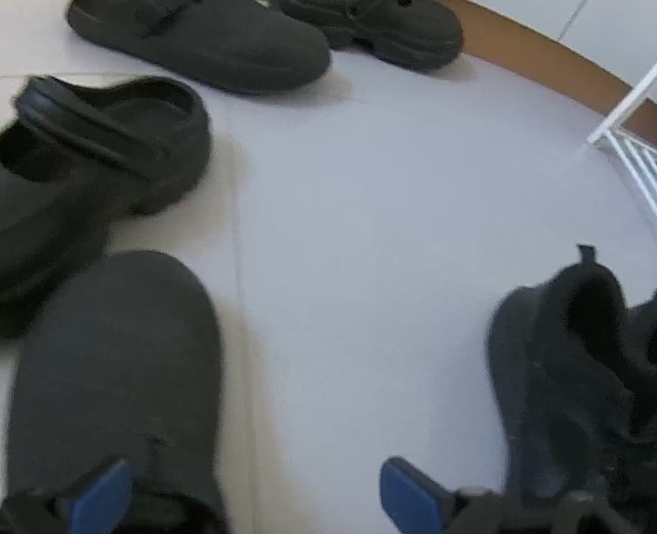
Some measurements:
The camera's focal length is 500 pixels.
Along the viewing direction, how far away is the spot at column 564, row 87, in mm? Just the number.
777
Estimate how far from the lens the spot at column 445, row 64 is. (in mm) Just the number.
615
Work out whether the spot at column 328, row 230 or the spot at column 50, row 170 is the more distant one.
spot at column 328, row 230
